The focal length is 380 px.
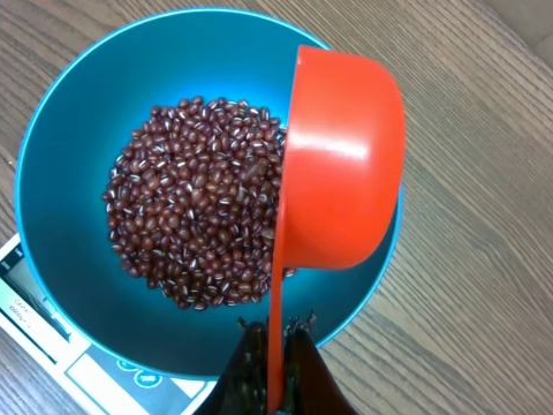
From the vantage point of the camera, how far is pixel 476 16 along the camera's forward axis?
316 millimetres

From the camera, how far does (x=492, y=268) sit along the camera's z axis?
0.926 feet

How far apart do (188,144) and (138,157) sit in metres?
0.028

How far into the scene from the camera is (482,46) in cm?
31.2

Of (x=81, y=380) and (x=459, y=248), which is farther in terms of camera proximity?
(x=459, y=248)

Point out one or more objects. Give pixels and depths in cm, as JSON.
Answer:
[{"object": "blue bowl", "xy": [46, 150], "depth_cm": 16.5}, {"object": "red scoop", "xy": [340, 161], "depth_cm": 9.7}]

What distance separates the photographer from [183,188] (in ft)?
0.670

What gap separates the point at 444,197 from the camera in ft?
0.940

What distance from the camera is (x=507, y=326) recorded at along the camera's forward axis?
27.7cm

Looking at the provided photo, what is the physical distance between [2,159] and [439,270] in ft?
1.035

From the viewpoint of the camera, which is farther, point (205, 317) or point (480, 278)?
point (480, 278)

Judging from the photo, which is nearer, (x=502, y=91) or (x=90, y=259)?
(x=90, y=259)

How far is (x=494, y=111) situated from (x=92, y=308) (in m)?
0.321

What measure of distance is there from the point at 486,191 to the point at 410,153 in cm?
6.9

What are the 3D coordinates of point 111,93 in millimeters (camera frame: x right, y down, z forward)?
(-83, -57, 188)

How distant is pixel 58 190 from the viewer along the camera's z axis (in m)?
0.175

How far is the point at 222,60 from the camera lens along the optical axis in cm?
20.4

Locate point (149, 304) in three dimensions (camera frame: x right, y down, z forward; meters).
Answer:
(-0.067, 0.051, 0.199)
